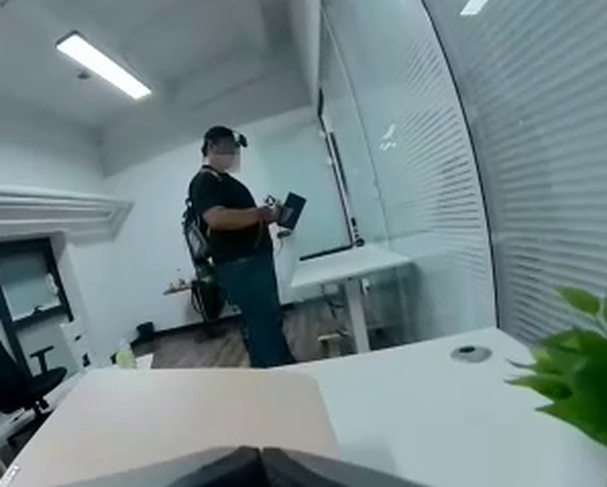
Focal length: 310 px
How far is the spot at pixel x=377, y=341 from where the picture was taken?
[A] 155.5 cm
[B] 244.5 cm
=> B
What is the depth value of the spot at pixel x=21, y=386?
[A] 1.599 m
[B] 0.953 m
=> A
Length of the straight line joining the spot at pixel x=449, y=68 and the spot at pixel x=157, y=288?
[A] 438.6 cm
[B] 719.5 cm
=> A
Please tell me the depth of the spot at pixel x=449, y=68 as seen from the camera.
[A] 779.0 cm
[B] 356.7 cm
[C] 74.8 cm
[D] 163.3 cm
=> C
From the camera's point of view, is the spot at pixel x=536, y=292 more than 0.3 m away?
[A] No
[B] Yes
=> B
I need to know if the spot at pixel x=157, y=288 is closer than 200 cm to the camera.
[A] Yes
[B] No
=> B
